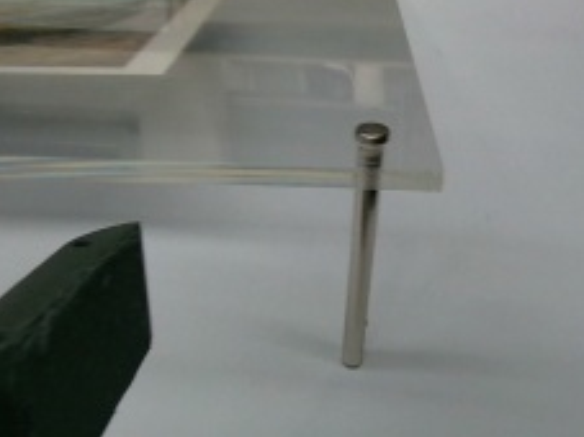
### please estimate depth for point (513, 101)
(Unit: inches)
9.5 inches

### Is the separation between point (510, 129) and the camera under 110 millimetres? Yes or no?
No

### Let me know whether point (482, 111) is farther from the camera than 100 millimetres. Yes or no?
Yes

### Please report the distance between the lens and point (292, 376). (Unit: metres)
0.158 metres

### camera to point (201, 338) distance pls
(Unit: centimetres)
16.8 centimetres

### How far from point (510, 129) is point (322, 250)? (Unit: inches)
4.1 inches

